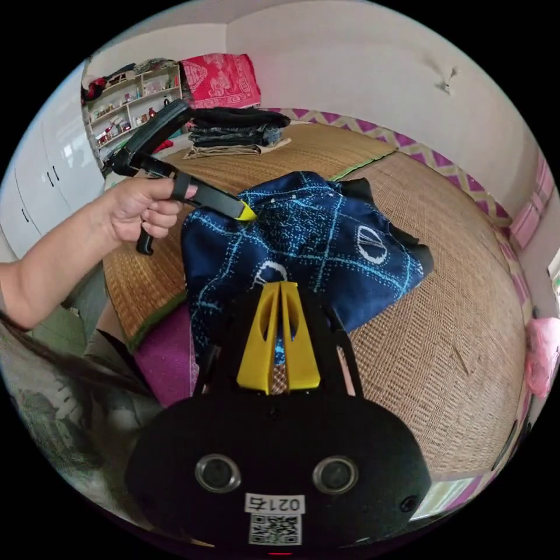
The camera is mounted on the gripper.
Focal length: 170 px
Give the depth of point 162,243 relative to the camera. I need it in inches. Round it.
Maybe 11 in.

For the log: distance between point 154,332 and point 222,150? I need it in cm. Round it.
Around 81 cm.

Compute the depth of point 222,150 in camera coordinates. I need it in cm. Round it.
Approximately 59 cm.

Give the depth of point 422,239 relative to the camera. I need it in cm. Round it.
Close to 34 cm.

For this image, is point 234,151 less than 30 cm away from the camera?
No

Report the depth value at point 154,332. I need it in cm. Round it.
I'd estimate 21 cm.

